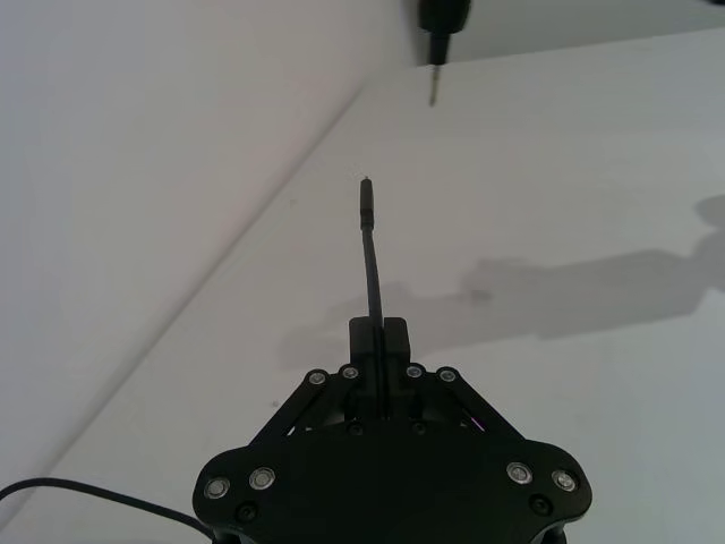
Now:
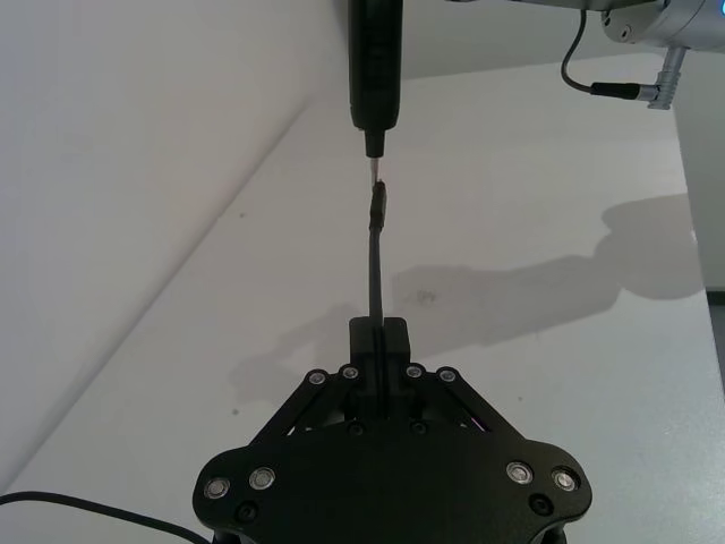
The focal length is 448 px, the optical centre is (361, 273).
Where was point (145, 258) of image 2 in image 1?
[196, 242]
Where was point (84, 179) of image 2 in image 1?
[138, 162]
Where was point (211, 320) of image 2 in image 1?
[256, 307]
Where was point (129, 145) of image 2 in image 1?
[183, 128]
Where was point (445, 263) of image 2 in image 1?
[503, 259]
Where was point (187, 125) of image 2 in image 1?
[241, 108]
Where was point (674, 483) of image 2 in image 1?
out of view
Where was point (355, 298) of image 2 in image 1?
[403, 293]
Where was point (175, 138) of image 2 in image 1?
[228, 122]
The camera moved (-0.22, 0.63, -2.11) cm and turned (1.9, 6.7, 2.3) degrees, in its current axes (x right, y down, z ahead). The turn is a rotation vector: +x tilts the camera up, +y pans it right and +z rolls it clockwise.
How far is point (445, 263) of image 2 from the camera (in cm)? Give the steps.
Match in image 1: (503, 259)
Lens distortion: small
Without the rotation = (503, 259) rotated by (-1.9, -6.7, -2.3) degrees = (447, 270)
Shift in y = 270 - 263 = 7 px, too small to triangulate
Depth ≈ 41.8 cm
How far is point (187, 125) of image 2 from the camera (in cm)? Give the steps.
Match in image 1: (241, 108)
Lens distortion: small
Without the rotation = (241, 108) rotated by (-1.9, -6.7, -2.3) degrees = (178, 125)
Shift in x = 178 - 187 = -9 px, too small to triangulate
Depth ≈ 53.7 cm
